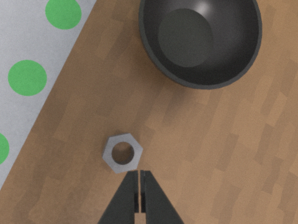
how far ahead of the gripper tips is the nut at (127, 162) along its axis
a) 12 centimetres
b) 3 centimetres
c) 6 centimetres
b
